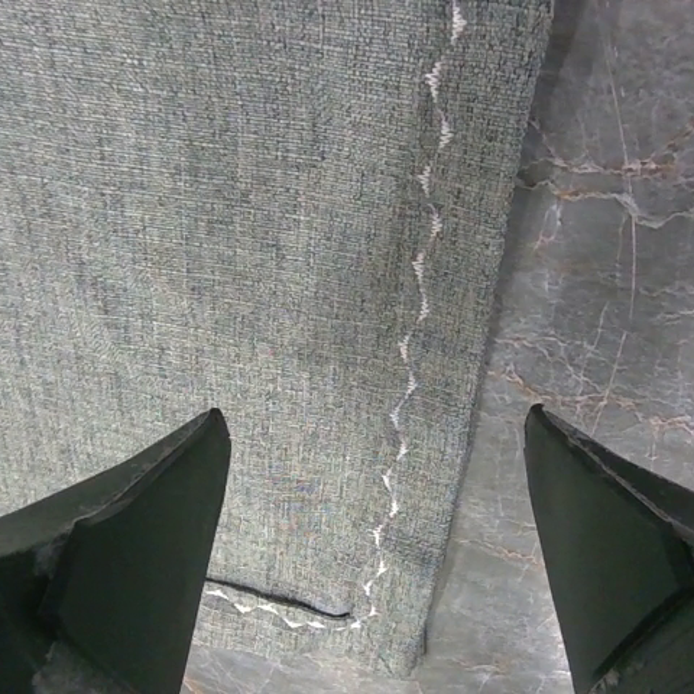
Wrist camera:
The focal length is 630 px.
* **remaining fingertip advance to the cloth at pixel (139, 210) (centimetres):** 5.1
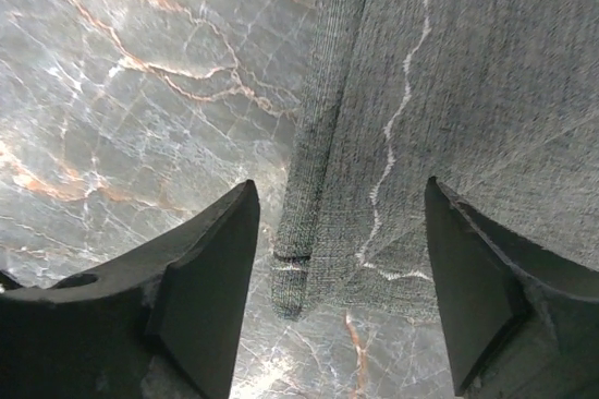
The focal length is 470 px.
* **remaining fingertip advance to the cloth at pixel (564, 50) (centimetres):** 4.8
